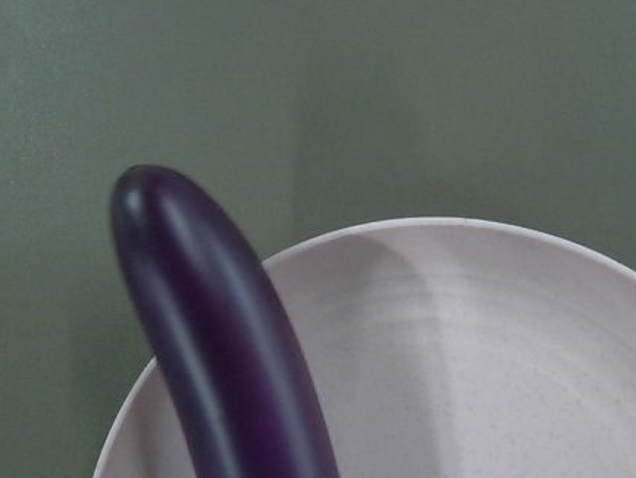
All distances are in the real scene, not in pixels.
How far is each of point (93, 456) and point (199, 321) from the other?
8.5 centimetres

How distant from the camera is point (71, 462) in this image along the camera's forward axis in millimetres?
264

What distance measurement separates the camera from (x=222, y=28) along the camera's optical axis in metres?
0.280

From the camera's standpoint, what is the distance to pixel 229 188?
269 millimetres

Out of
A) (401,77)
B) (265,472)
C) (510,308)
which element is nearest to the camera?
(265,472)

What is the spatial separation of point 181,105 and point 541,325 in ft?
0.533

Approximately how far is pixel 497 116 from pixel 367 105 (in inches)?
1.93

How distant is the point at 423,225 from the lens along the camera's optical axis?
8.76 inches

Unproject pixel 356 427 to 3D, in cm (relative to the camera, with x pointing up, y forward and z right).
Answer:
(-6.6, 24.1, 1.3)

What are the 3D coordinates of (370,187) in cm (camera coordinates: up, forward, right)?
(2.0, 26.0, 2.0)

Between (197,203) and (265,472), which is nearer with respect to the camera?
(265,472)

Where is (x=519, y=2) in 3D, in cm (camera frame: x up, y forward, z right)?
(9.1, 26.1, 7.8)

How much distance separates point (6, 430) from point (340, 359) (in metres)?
0.137

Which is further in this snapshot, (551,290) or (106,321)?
(106,321)

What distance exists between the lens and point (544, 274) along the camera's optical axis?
223 mm

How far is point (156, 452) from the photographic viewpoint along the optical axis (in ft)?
0.768

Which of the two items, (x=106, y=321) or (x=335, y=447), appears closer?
(x=335, y=447)

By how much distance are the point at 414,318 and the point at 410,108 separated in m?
0.081

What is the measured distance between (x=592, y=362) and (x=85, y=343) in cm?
18.7

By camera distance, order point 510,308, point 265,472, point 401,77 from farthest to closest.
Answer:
1. point 401,77
2. point 510,308
3. point 265,472

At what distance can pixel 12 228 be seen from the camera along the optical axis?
282 mm

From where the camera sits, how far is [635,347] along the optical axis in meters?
0.219

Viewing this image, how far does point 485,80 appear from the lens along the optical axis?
259mm
